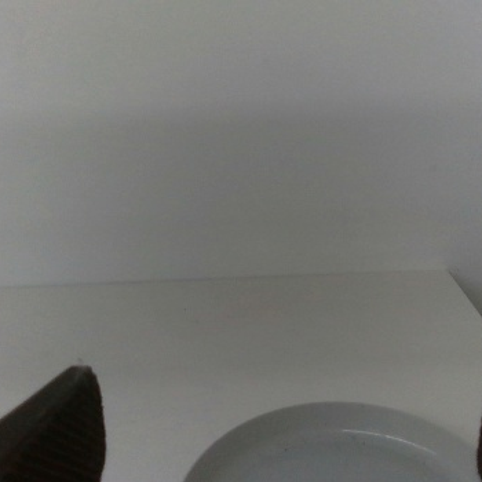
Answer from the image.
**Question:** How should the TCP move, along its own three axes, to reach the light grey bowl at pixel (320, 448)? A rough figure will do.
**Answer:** 1 inch to the right, 7 inches down, 9 inches forward

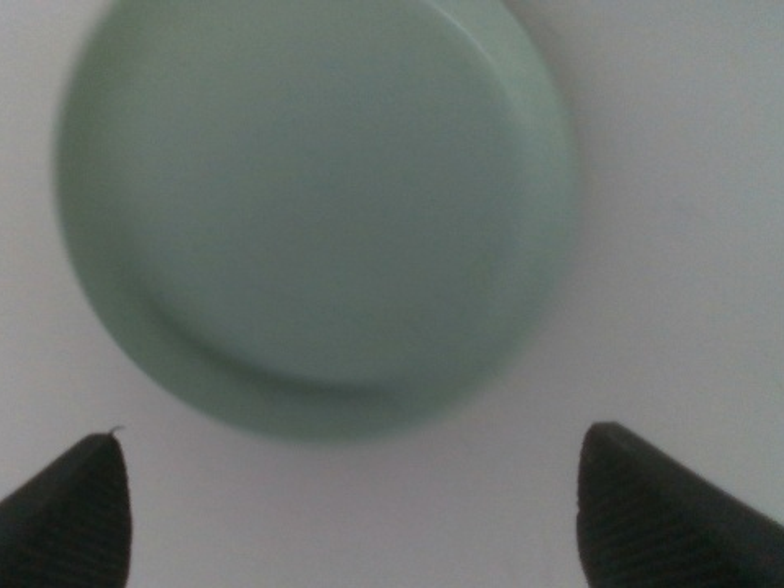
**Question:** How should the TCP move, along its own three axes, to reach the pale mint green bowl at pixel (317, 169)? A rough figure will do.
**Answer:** 0 inches to the left, 0 inches up, 7 inches forward

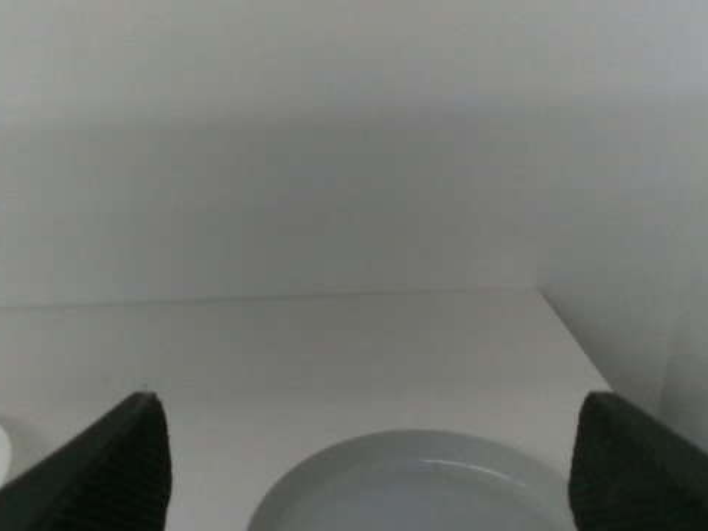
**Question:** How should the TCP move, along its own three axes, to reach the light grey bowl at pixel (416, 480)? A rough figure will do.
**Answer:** 2 inches to the right, 7 inches down, 9 inches forward

